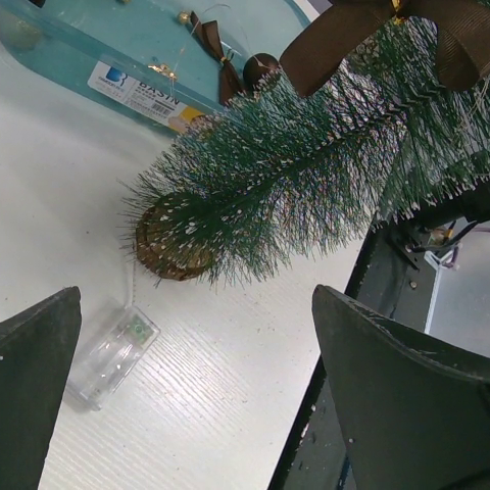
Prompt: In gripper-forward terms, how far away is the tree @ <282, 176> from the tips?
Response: 11 cm.

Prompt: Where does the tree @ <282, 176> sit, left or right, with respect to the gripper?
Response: Right.

